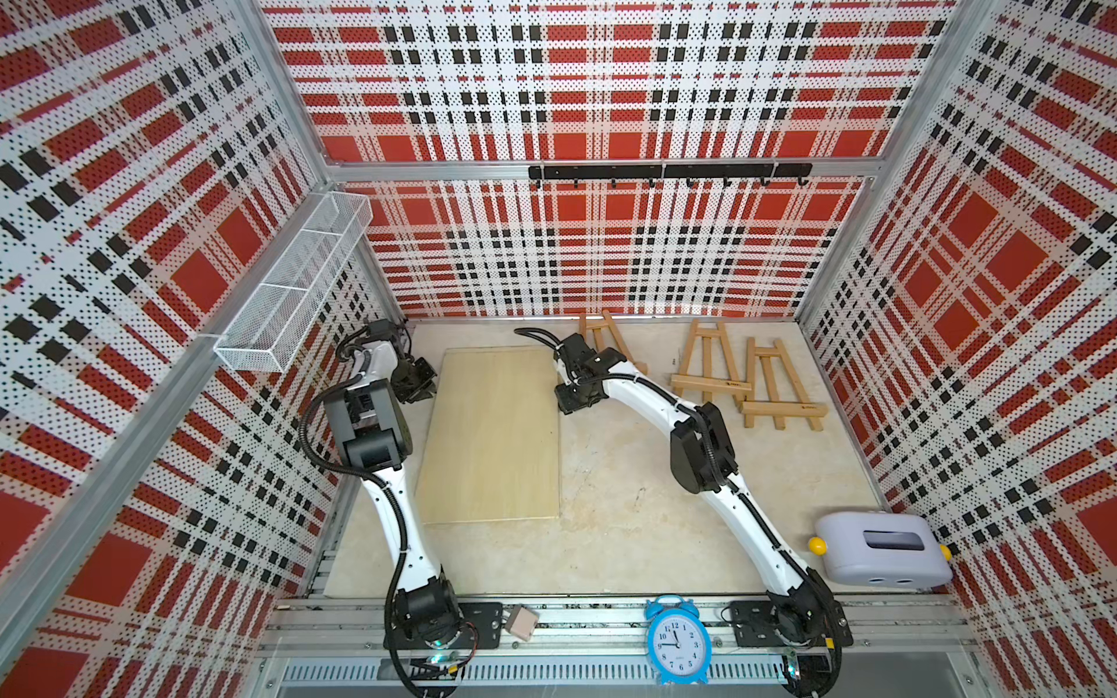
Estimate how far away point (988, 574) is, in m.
0.709
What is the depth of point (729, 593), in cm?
79.8
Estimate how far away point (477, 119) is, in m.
0.848
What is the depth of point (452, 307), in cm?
125.3
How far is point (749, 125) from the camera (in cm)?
86.2
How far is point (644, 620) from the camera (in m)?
0.763
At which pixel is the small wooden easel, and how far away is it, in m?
(816, 412), 0.988 m
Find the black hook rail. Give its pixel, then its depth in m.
(766, 173), 0.900 m
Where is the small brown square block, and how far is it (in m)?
(521, 622), 0.738 m
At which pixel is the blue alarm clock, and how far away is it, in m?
(679, 639), 0.712 m
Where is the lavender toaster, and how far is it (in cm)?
(864, 549), 74.4 cm
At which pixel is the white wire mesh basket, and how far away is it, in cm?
(262, 334), 69.5 cm
